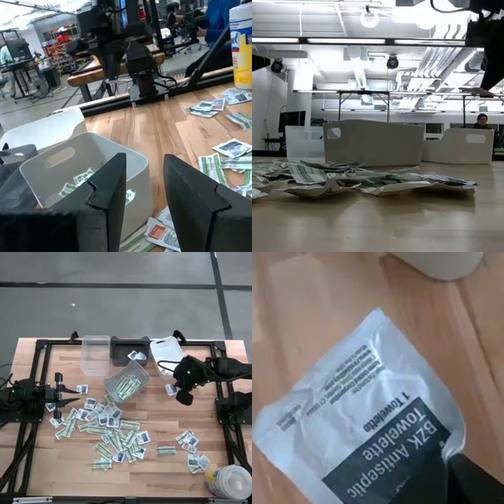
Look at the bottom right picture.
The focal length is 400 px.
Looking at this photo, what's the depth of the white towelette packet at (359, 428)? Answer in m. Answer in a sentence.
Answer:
Along the camera's viewing axis, the white towelette packet at (359, 428) is 0.119 metres out.
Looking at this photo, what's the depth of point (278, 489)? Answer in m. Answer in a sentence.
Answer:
Along the camera's viewing axis, point (278, 489) is 0.252 metres out.
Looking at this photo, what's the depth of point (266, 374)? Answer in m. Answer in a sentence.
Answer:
Along the camera's viewing axis, point (266, 374) is 0.267 metres out.
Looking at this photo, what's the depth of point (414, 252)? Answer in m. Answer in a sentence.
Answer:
Along the camera's viewing axis, point (414, 252) is 0.250 metres out.
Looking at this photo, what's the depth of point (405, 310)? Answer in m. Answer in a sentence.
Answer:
Along the camera's viewing axis, point (405, 310) is 0.268 metres out.
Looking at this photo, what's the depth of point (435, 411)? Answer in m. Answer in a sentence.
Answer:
Along the camera's viewing axis, point (435, 411) is 0.117 metres out.
